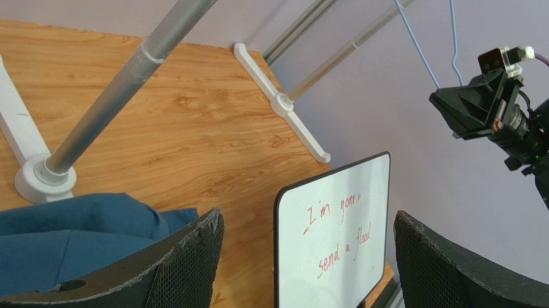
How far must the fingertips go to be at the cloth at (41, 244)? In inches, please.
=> Approximately 11.8 in.
